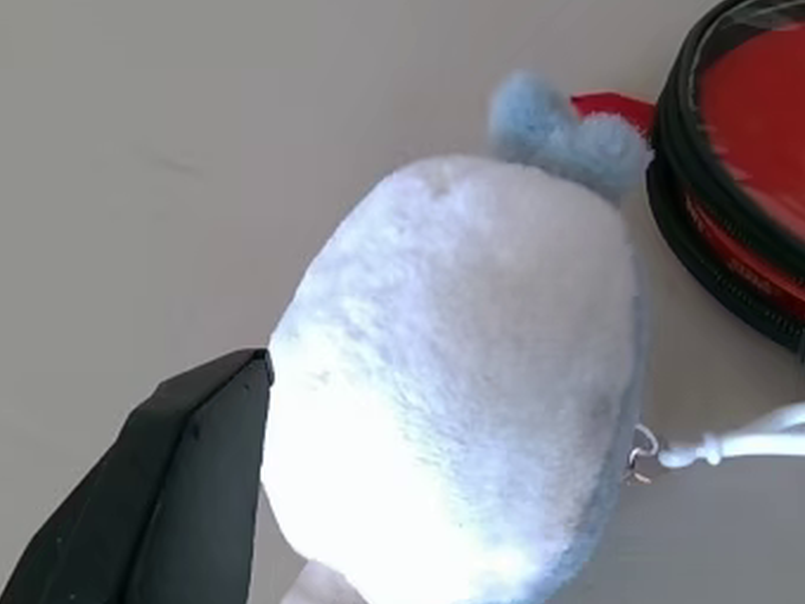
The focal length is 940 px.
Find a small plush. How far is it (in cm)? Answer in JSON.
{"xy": [458, 382], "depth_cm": 16.1}
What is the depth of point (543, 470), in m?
0.161
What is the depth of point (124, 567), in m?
0.079
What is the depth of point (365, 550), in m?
0.168
